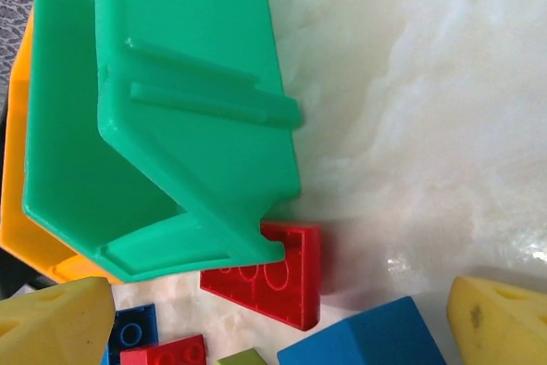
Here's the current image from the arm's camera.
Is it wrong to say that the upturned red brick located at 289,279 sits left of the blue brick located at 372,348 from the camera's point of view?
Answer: no
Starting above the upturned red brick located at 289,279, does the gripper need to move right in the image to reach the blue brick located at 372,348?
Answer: yes
